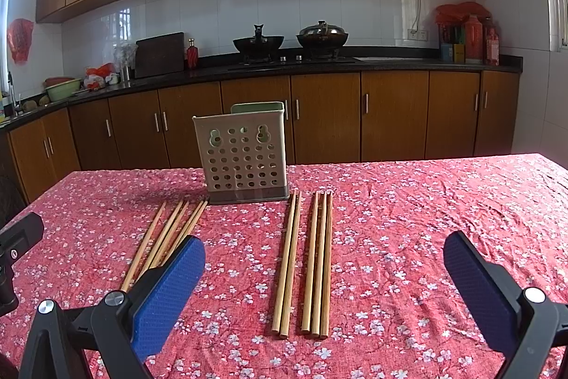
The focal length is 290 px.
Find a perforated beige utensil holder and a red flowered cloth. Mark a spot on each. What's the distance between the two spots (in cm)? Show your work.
Perforated beige utensil holder: at (241, 146), depth ≈ 40.4 cm
Red flowered cloth: at (404, 364), depth ≈ 18.1 cm
Difference across the image ≈ 26.0 cm
Depth difference = 40.4 - 18.1 = 22.3 cm
Straight-line distance = √(difference across the image² + depth difference²) = √(26.0² + 22.3²) = 34.3 cm
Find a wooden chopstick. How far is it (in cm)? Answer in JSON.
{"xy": [148, 234], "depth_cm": 33.8}
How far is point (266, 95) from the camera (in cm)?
150.1
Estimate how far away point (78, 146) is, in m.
1.424
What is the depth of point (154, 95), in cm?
140.5
